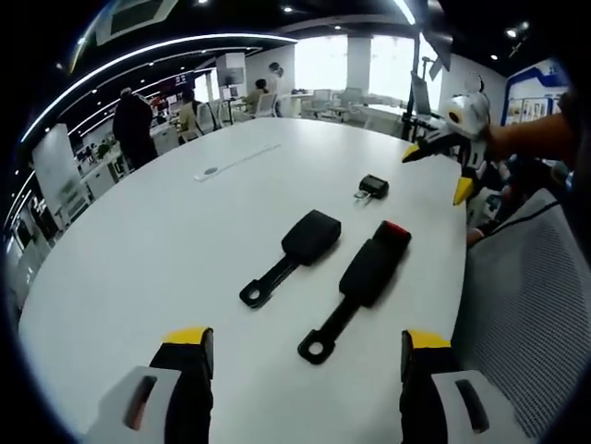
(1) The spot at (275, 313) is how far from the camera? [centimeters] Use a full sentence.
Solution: The spot at (275, 313) sits 20.2 cm from the camera.
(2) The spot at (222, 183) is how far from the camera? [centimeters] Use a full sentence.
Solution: The spot at (222, 183) sits 40.0 cm from the camera.
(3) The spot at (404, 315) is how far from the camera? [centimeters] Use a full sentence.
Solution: The spot at (404, 315) sits 19.3 cm from the camera.
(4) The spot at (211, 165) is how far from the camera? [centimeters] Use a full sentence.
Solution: The spot at (211, 165) sits 48.5 cm from the camera.
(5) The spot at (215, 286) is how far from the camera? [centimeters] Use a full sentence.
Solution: The spot at (215, 286) sits 22.3 cm from the camera.
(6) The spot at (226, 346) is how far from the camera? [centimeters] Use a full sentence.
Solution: The spot at (226, 346) sits 17.2 cm from the camera.
